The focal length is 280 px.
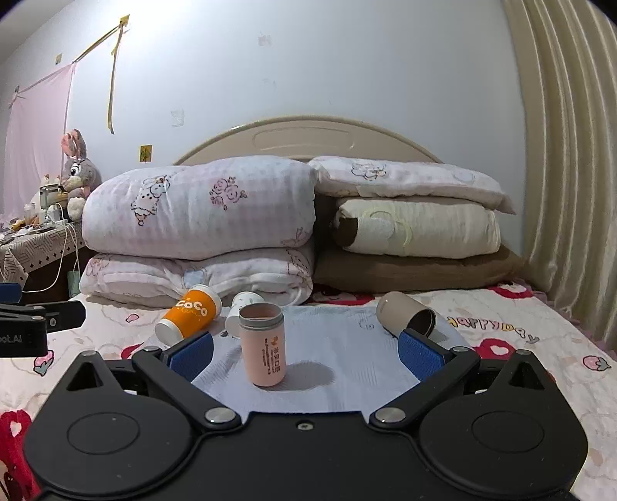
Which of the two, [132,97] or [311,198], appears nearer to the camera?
[311,198]

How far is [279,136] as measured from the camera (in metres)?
1.056

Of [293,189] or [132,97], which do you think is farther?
[132,97]

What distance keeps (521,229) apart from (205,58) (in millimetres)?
1671

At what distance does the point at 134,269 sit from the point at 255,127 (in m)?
0.763

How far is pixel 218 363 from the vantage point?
0.448 metres

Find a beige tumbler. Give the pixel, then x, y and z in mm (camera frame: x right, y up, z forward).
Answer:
(404,314), at (183, -82, 487)

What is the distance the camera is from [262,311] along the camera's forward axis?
1.362ft

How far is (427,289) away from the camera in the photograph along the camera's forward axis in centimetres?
74.4

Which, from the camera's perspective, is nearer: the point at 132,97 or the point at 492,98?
the point at 492,98

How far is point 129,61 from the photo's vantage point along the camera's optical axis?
1.008 meters

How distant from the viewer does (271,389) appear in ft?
1.315

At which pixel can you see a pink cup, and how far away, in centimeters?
[264, 343], 38.5 centimeters

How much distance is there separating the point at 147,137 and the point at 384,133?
3.502 ft

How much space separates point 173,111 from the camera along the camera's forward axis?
42.75 inches

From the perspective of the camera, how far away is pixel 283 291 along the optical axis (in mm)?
655

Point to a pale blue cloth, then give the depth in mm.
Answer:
[346, 347], 500 mm

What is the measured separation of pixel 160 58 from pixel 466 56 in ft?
4.724

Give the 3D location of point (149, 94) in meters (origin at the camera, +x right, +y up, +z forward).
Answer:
(-0.741, 0.845, 1.062)

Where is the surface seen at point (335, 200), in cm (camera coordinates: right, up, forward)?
(9.2, 18.7, 76.8)

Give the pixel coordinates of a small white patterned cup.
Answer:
[234,320]
